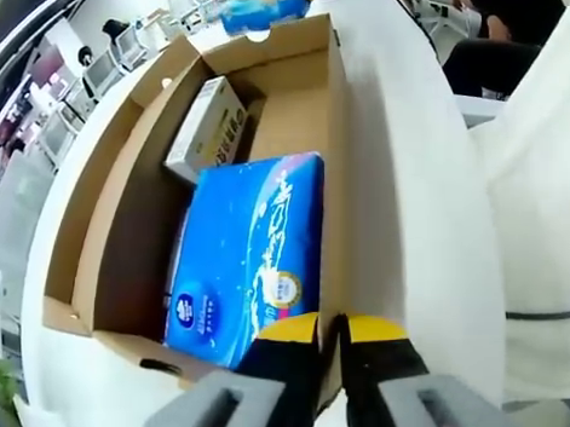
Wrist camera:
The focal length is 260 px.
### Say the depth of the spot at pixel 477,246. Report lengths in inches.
Approximately 5.6 inches.

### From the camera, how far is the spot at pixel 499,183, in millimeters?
It's 148 millimeters away.

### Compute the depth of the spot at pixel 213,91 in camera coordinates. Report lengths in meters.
0.230 meters.

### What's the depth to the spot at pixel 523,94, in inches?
Approximately 5.3 inches.

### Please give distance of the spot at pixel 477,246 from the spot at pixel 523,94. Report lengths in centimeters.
Around 15.2 centimeters, point to point.

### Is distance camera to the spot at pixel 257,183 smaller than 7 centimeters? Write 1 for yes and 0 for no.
0

